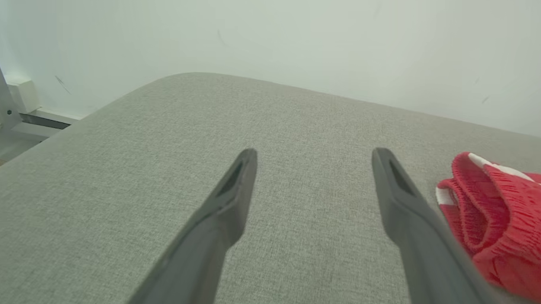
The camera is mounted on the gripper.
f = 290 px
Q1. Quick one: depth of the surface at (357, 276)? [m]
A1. Roughly 0.194 m.

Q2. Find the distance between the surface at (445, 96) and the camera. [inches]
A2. Roughly 22.5 in.

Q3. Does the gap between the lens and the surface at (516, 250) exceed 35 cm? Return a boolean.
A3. False

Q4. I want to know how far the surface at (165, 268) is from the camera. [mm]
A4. Roughly 66 mm.

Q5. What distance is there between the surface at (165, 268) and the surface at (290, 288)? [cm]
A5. Roughly 14.5 cm.

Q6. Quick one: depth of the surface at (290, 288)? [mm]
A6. Roughly 190 mm.

